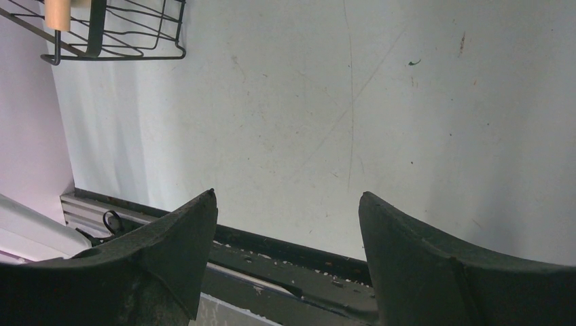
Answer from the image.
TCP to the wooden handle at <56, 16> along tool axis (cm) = 19.0
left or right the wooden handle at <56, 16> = left
